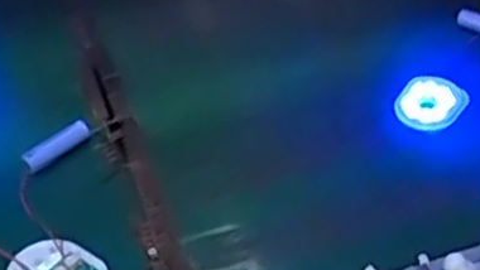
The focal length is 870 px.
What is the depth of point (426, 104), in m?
0.648
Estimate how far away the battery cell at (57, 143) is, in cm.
60.4
